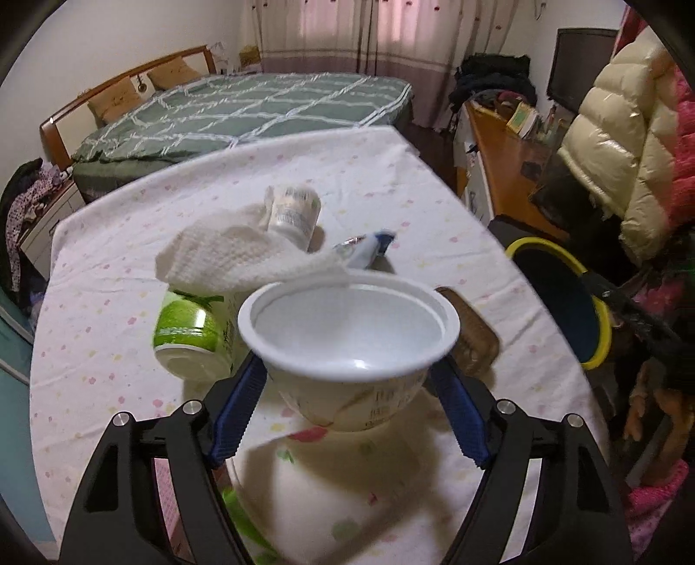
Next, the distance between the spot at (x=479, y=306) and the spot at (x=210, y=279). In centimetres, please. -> 22.0cm
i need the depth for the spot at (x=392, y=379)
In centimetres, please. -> 8.1cm
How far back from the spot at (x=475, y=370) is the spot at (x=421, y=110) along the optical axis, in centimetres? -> 209.4cm
